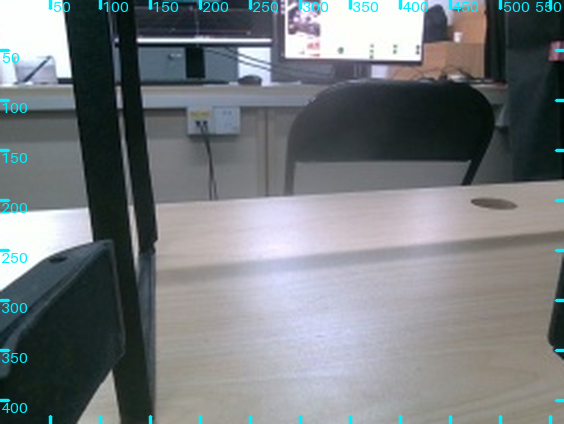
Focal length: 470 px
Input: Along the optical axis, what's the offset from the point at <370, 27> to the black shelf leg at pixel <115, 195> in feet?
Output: Close to -5.5ft.
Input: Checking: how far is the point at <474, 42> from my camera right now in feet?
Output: 6.8ft.
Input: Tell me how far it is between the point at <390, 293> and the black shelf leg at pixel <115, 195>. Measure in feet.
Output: roughly 0.7ft
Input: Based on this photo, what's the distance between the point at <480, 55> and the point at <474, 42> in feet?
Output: About 0.3ft apart.
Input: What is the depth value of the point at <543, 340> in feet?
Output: Estimated at 0.8ft.
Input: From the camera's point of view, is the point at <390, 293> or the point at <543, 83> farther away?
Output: It would be the point at <543, 83>.
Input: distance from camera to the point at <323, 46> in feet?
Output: Its depth is about 5.9ft.
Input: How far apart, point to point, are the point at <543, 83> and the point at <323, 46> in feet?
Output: Somewhere around 2.6ft.
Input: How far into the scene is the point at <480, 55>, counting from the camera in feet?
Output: Approximately 6.6ft.
